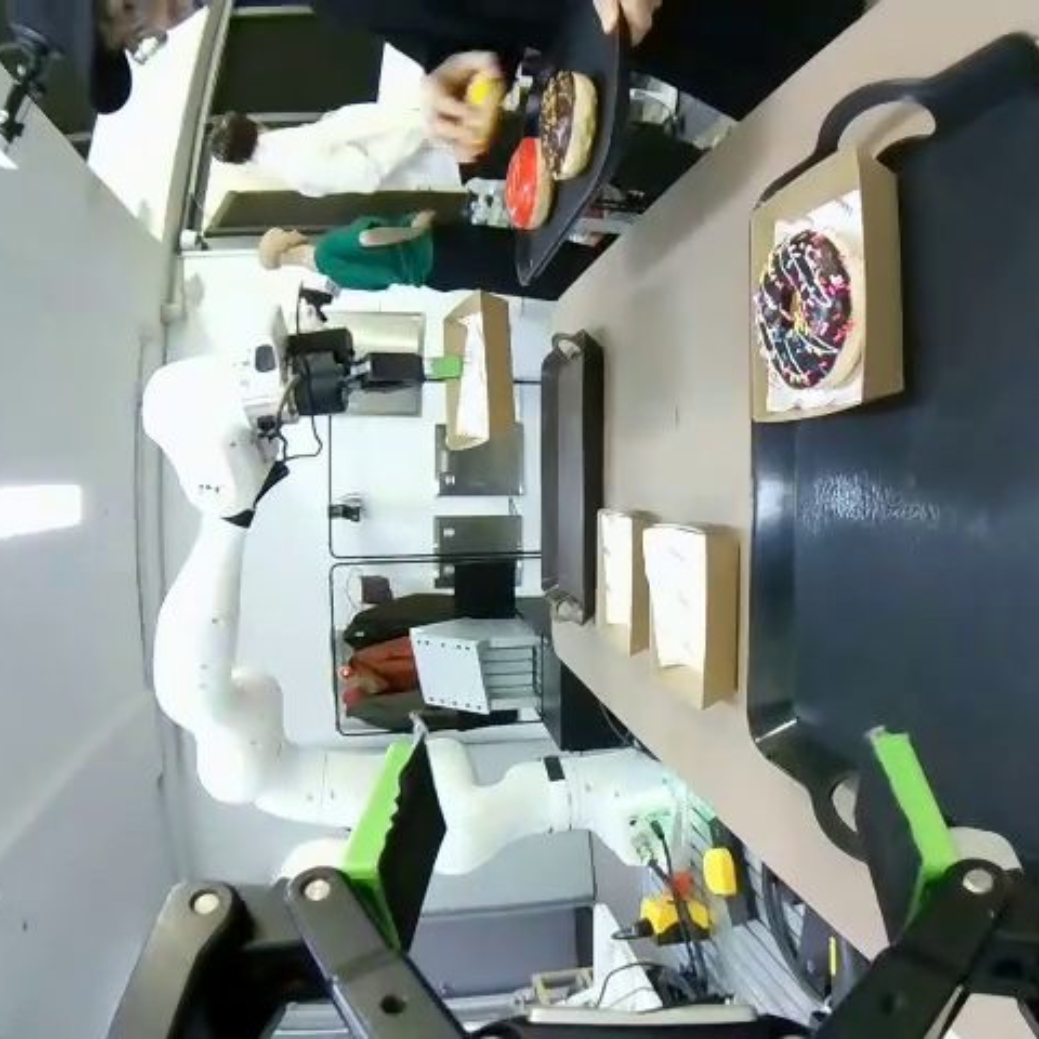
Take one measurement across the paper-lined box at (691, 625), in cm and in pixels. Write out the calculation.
Actual size ~ 15.2 cm
Edge pixels: (691, 527), (691, 702)
Size in pixels = 702 - 527 = 175 px
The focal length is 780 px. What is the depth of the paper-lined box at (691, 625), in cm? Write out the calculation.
Depth = focal length * actual size / size in pixels = 780 * 15.2 / 175 = 67.7 cm
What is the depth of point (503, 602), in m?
2.77
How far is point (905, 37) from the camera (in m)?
0.37
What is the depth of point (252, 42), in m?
3.73
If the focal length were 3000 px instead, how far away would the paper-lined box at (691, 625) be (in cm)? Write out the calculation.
Depth = focal length * actual size / size in pixels = 3000 * 15.2 / 175 = 260.6 cm
